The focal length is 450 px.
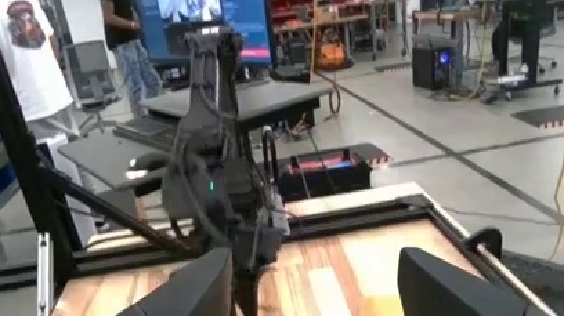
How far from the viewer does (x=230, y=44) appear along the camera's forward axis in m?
0.739

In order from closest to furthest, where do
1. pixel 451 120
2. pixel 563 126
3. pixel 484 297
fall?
pixel 484 297, pixel 563 126, pixel 451 120

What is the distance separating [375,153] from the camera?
3.623 meters

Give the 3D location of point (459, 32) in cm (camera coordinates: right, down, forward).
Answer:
(195.1, -137.3, 506.9)

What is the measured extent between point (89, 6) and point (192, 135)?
18.077 ft

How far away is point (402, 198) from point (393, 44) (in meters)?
5.522

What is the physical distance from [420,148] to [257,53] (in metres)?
2.515

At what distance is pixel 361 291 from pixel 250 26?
902mm

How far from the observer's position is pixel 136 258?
86.5 centimetres

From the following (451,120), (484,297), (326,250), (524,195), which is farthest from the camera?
(451,120)

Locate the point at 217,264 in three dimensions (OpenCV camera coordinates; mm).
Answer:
(-14, 23, 95)

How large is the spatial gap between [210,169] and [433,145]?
132.45 inches

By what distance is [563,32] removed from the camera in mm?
5755

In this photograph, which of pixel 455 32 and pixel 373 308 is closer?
pixel 373 308

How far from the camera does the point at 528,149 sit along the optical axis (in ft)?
10.970

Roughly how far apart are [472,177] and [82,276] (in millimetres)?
2718

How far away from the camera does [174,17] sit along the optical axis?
61.93 inches

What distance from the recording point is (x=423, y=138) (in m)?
3.838

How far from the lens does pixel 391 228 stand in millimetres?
893

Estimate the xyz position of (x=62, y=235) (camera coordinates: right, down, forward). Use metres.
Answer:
(-0.408, 0.144, 0.812)

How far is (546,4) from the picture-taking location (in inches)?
176.74

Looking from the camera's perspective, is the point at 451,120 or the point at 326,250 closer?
the point at 326,250

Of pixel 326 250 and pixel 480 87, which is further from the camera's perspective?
pixel 480 87
